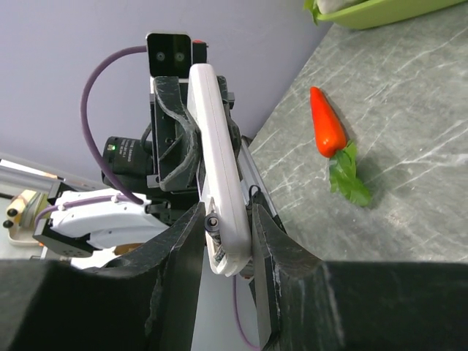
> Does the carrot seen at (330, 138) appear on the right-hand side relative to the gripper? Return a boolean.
True
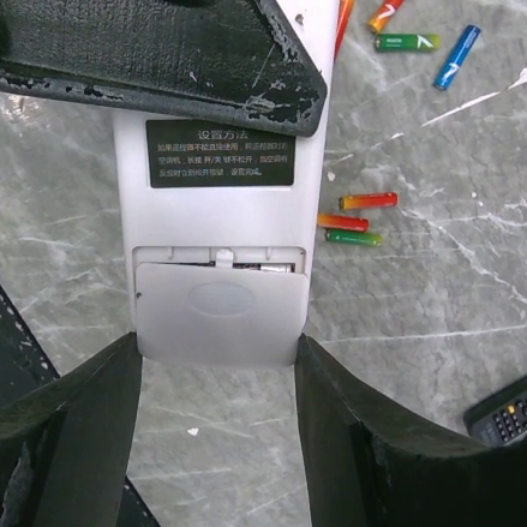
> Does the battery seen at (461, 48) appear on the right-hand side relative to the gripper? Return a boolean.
True
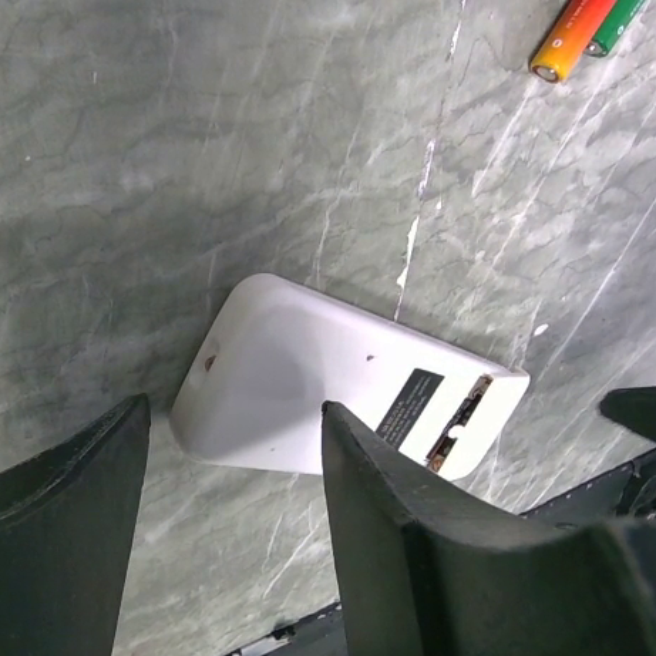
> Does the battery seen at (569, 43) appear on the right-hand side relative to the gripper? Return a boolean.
True
